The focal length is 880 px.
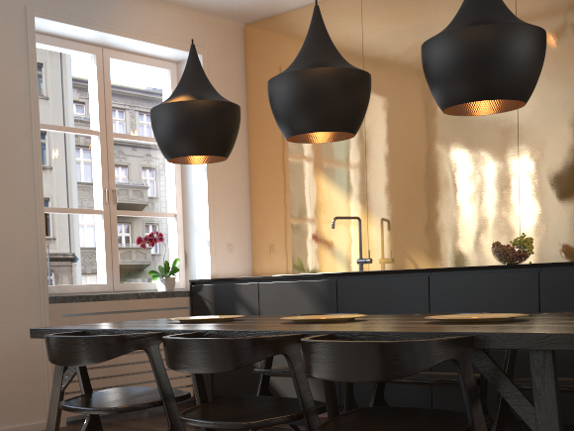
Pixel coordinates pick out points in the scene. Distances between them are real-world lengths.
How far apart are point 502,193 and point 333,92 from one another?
93.3 inches

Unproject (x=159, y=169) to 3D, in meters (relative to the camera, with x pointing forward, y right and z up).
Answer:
(62.34, -8.99, 3.20)

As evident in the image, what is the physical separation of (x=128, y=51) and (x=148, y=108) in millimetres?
57331

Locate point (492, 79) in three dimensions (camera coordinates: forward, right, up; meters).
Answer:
(3.00, 0.66, 0.43)

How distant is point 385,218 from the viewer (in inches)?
236

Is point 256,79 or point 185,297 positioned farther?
point 256,79

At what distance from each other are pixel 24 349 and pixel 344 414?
2.86 m

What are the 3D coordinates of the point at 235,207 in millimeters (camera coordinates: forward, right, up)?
(6621, -391, 57)

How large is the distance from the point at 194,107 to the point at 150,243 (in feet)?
7.49

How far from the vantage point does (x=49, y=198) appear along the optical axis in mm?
52065

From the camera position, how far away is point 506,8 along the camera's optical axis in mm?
3117

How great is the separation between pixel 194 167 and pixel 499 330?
13.7 ft

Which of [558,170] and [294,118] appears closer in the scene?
[294,118]

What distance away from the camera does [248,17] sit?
6.68m

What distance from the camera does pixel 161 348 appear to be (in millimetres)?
5913

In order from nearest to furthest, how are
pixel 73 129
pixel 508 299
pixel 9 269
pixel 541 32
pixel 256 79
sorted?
pixel 541 32
pixel 508 299
pixel 9 269
pixel 73 129
pixel 256 79

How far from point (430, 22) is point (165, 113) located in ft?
8.35

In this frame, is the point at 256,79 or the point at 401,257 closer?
the point at 401,257

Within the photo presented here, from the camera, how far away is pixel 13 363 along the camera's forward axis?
16.4 ft

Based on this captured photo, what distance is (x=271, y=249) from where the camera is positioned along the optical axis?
660cm

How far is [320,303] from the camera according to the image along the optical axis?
17.8 ft

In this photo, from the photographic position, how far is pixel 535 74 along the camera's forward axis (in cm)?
307

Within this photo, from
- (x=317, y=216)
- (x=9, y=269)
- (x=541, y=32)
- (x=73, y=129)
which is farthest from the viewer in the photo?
(x=317, y=216)
